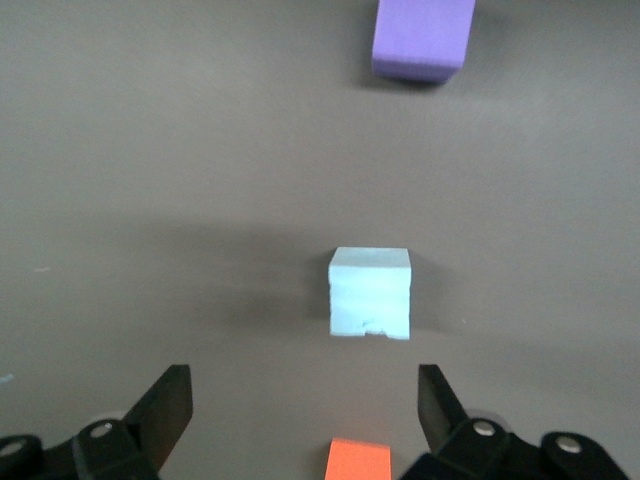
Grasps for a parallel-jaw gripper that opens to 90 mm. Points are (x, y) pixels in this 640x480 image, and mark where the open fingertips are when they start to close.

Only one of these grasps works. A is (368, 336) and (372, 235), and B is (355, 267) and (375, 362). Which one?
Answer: A

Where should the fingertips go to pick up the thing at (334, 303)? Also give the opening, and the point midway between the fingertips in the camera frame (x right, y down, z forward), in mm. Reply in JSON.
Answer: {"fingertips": [[321, 286], [419, 291]], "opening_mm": 78, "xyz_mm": [37, 38, 308]}

